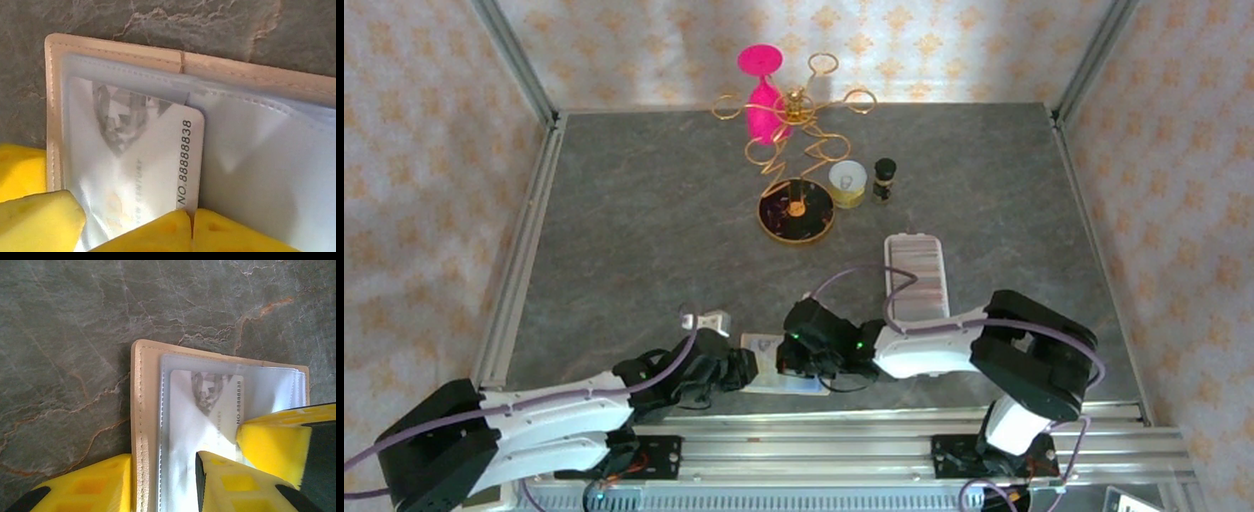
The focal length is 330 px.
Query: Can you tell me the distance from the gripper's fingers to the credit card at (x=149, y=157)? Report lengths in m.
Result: 0.024
